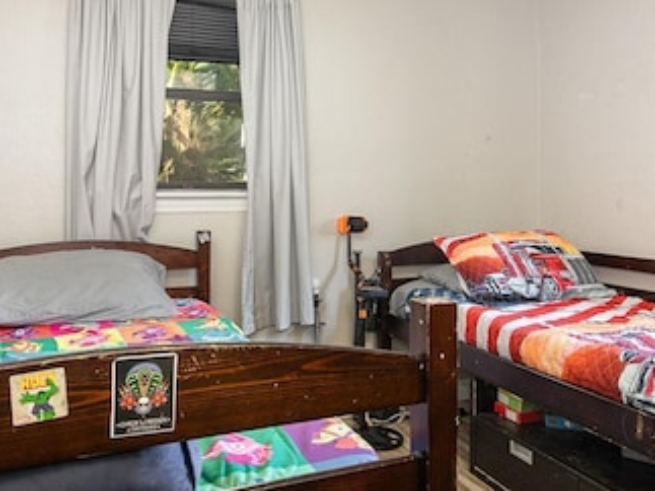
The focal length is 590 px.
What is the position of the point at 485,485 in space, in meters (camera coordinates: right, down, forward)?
(0.63, 0.95, 2.41)

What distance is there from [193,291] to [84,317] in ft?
2.26

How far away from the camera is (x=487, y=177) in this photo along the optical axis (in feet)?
11.9

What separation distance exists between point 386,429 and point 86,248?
1627 millimetres

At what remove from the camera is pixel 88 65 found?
265 centimetres

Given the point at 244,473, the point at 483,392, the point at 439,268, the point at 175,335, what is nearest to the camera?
the point at 244,473

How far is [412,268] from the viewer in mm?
3402

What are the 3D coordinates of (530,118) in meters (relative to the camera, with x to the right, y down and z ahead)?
(1.28, -0.81, 3.70)

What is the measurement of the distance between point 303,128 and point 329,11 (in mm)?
699

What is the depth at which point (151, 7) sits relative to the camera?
2751mm

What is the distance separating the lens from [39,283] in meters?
2.33

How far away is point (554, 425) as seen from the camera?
233 cm

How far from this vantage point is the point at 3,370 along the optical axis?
28.7 inches

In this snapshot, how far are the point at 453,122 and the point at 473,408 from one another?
1.70m

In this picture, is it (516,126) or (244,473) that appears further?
(516,126)

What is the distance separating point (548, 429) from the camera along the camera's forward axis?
91.1 inches

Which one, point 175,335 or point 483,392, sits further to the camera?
point 483,392

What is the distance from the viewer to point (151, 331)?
2141mm

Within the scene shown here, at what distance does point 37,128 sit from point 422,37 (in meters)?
2.15

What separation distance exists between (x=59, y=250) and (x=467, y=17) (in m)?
2.63

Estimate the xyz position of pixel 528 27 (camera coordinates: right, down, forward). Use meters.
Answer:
(1.27, -1.39, 3.67)

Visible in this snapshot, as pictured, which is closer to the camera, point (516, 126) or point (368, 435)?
point (368, 435)

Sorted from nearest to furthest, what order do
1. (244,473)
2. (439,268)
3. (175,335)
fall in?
(244,473)
(175,335)
(439,268)
